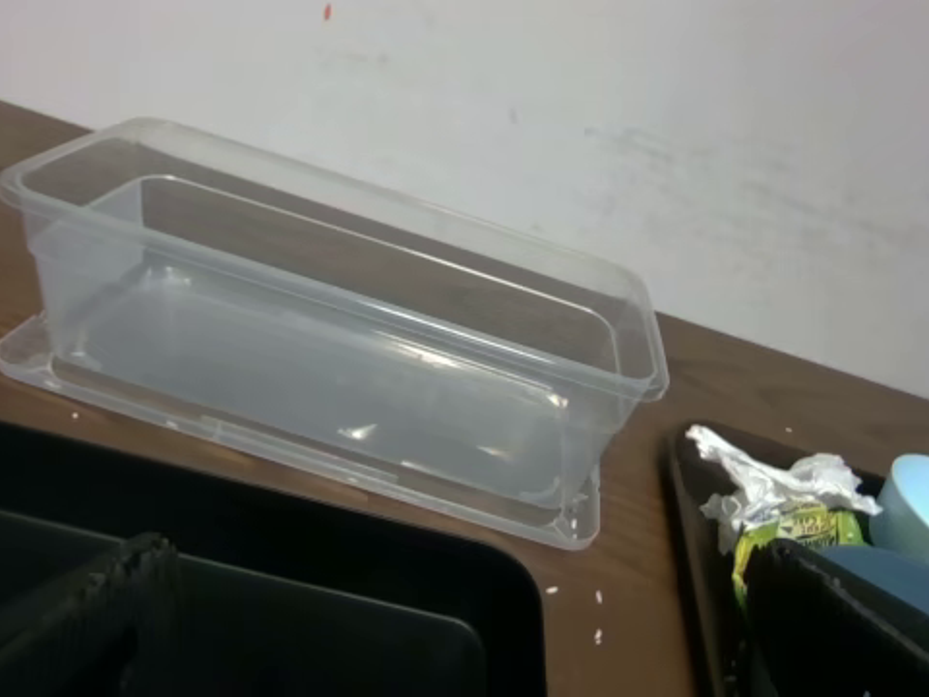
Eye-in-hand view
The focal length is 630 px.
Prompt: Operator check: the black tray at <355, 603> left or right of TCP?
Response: left

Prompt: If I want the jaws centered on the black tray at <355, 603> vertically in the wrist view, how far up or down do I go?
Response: 141 millimeters down

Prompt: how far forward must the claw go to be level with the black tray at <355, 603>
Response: 120 millimeters

